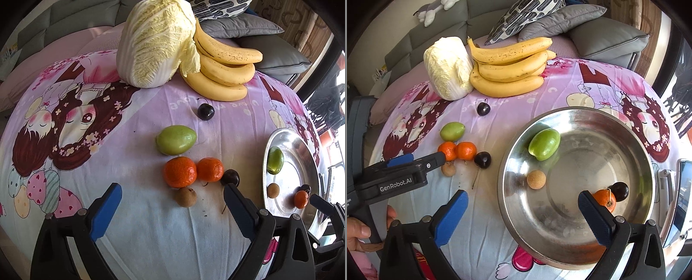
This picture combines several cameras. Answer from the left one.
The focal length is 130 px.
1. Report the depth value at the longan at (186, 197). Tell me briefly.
The longan at (186, 197) appears at a camera distance of 0.143 metres.
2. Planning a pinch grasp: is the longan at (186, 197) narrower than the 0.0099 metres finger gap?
No
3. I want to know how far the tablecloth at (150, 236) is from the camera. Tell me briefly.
The tablecloth at (150, 236) lies at roughly 0.134 metres from the camera.
